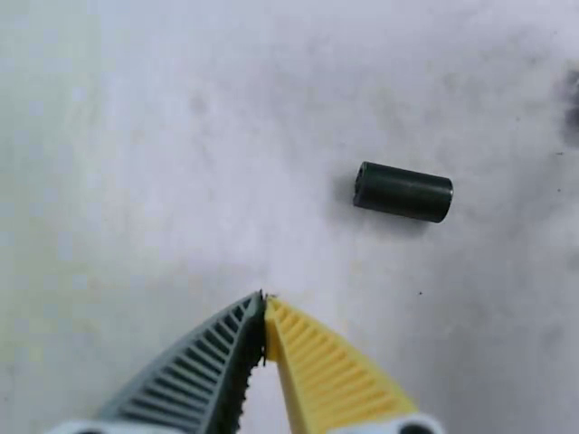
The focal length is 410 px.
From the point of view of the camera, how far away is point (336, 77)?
0.177 metres

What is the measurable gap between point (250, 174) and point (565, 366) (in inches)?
5.40

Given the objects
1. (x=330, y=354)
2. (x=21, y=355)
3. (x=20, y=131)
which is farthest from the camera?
(x=20, y=131)

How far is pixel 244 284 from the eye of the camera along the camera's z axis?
150mm

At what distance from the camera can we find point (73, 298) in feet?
0.475

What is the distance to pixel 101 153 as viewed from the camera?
161 millimetres

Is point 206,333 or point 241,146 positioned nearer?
point 206,333

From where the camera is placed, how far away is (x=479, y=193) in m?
0.165

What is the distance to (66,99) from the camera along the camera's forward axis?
16.7 cm

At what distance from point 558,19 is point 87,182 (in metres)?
0.225

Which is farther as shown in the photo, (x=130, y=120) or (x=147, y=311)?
(x=130, y=120)

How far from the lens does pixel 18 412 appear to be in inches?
5.25

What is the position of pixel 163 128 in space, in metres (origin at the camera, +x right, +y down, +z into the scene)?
(-0.052, -0.036, 0.166)

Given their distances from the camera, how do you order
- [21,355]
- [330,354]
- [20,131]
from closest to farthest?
1. [330,354]
2. [21,355]
3. [20,131]

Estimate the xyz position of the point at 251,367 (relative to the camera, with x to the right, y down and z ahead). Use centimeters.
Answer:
(-1.0, 4.0, 10.9)

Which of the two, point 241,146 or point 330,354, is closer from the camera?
point 330,354

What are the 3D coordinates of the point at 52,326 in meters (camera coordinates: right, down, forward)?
(-0.083, 0.038, 0.142)

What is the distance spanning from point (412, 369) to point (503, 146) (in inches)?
3.91

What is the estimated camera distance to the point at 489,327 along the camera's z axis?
15.0cm

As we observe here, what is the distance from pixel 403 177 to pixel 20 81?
0.160m

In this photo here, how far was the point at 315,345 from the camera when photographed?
10.4 cm

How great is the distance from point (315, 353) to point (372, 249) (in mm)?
64
